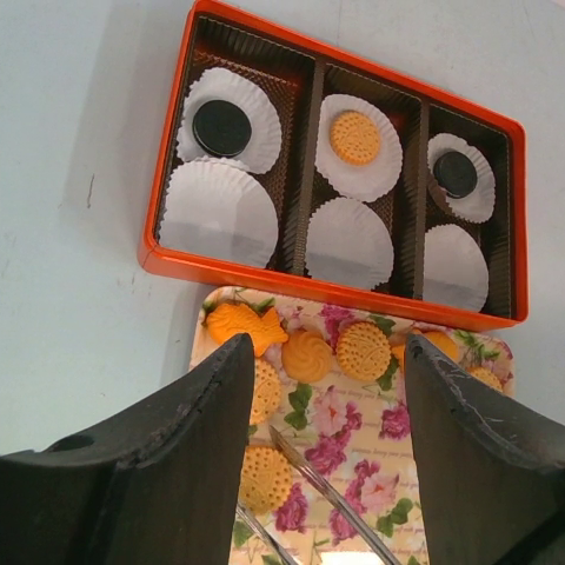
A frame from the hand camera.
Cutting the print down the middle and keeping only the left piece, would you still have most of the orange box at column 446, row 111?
No
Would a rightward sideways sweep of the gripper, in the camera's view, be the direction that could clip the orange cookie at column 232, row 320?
No
